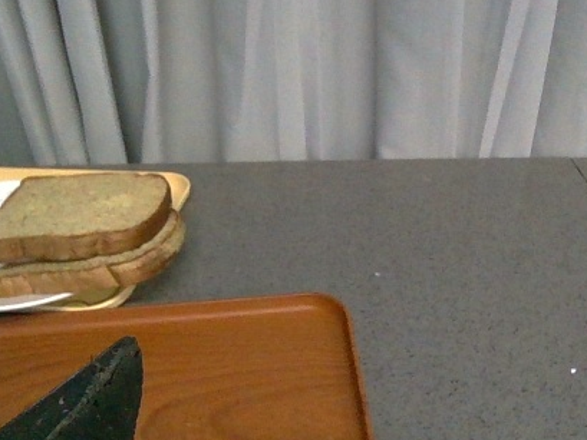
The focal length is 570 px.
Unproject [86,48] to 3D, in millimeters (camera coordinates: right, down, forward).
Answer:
(-220, -184, 626)

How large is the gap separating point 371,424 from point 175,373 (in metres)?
0.14

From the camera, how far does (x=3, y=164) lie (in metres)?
0.73

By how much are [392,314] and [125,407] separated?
1.245 ft

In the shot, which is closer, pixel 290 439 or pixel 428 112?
pixel 290 439

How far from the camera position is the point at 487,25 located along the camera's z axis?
1.881ft

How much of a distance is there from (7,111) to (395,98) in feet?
1.48

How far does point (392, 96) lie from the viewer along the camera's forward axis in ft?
2.06

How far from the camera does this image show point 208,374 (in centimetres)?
40.9

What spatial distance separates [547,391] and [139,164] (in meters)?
0.52

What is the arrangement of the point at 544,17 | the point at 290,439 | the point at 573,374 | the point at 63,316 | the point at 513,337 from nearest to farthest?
the point at 290,439 < the point at 573,374 < the point at 513,337 < the point at 63,316 < the point at 544,17

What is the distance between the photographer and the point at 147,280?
0.47m

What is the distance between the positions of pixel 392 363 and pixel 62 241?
268 mm

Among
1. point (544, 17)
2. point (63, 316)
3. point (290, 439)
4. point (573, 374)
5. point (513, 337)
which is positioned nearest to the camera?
point (290, 439)

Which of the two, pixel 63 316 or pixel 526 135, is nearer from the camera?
pixel 63 316

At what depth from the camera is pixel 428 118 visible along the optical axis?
2.089 feet

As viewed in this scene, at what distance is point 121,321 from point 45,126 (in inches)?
13.03

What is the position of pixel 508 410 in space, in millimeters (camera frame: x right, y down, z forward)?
(143, 127, 369)

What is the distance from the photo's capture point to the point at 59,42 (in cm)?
63.3

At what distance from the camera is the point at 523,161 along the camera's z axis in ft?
2.19

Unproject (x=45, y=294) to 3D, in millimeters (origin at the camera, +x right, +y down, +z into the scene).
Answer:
(-192, 58, 455)

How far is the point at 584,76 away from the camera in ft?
1.96

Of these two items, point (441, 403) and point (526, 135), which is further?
point (526, 135)
